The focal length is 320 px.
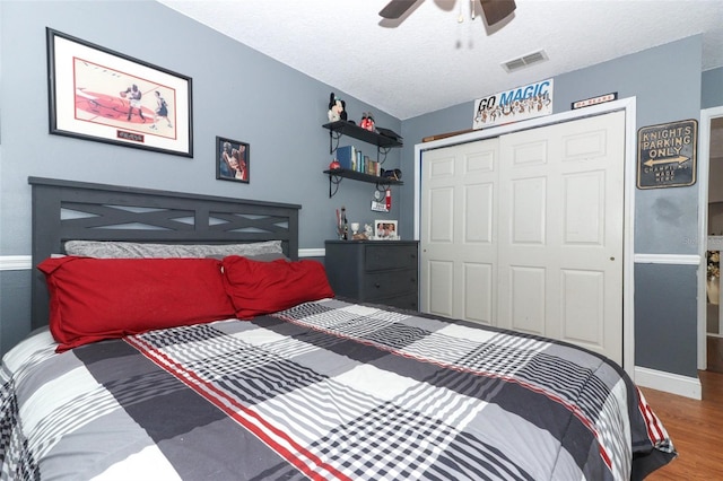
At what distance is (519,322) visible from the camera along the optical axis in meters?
2.98

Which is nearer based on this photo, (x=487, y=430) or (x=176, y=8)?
(x=487, y=430)

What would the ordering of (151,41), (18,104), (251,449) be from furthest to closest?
1. (151,41)
2. (18,104)
3. (251,449)

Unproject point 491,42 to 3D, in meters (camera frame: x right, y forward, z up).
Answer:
(0.93, 2.30, 1.41)

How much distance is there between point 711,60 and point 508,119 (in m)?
1.44

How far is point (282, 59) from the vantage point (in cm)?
252

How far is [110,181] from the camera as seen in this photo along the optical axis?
1726mm

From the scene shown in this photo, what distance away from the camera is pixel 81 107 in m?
1.63

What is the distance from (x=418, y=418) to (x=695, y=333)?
2700mm

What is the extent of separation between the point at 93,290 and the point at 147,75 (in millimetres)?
1329

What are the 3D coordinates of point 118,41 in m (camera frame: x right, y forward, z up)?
(-1.31, 1.74, 1.08)

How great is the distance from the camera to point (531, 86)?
290 centimetres

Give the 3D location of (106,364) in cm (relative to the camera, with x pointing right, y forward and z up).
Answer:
(-75, 95, -36)

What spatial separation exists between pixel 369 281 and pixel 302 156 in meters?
1.19

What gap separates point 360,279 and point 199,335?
4.69ft

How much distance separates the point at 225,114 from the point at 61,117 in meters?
0.87

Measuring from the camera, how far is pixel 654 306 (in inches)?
94.6

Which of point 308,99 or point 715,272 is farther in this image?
point 715,272

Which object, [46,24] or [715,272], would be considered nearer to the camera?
[46,24]

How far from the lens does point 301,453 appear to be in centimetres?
57

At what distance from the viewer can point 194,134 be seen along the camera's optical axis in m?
2.07

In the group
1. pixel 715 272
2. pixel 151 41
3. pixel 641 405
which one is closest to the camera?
pixel 641 405

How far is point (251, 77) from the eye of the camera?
2.35 m
